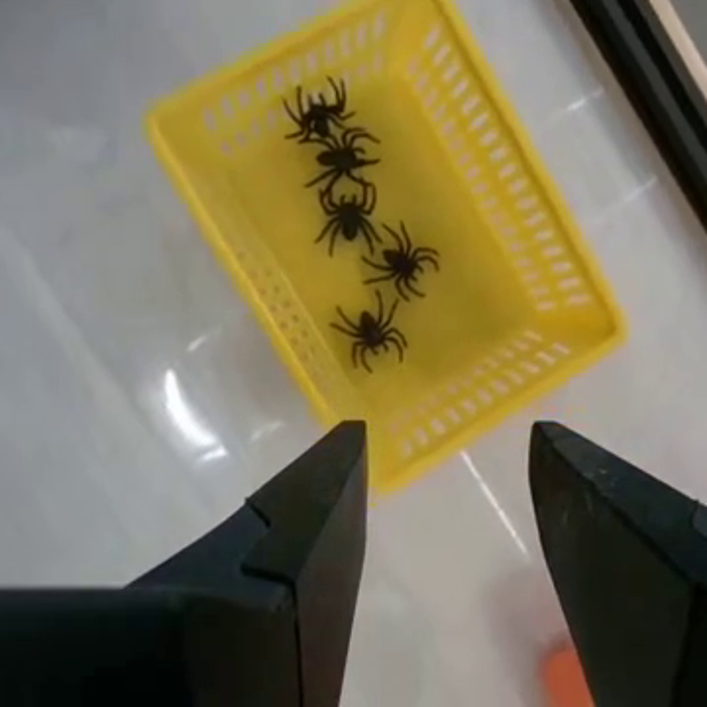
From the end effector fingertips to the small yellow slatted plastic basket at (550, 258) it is 0.16 m.
